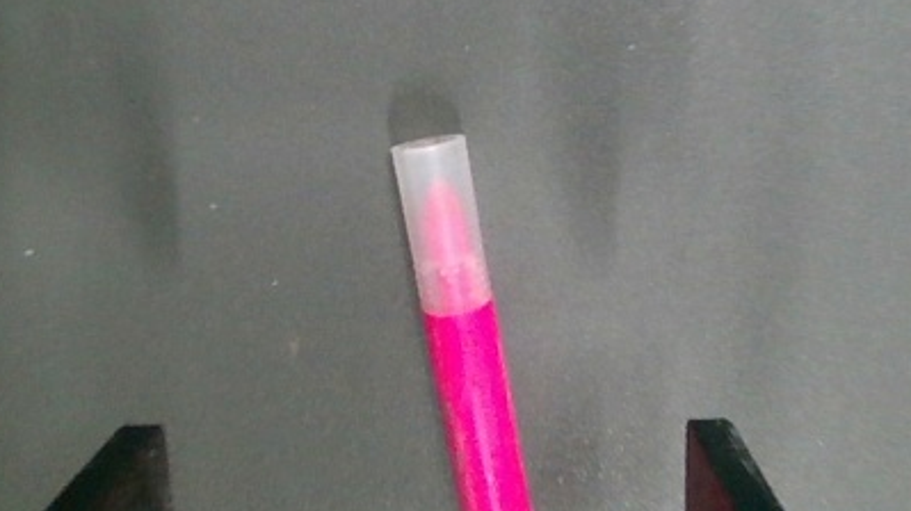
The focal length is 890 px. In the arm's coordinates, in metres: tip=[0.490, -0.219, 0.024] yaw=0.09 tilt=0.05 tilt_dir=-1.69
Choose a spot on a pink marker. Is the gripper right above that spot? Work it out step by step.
Pink marker: pixel (480, 436)
Going straight down, the gripper lands at: (439, 420)
Gap right in the picture ≈ 0.009 m
Gap up in the picture ≈ -0.003 m
Picture right, in the arm's axes = (cos(yaw), sin(yaw)) = (cos(0.09), sin(0.09)) = (0.996, 0.090)
Picture up, in the arm's axes = (-sin(yaw), cos(yaw)) = (-0.090, 0.996)
Move = gap right × picture right + gap up × picture up = 0.009 × (0.996, 0.090) + (-0.003) × (-0.090, 0.996) = (0.009, -0.002) m
Target = tip + move = (0.490, -0.219) + (0.009, -0.002) = (0.499, -0.221) m
Distance to move = √(0.009² + (-0.002)²) = 0.009 m
Lined up (within 0.02 m)? 0.009 < 0.02, so yes
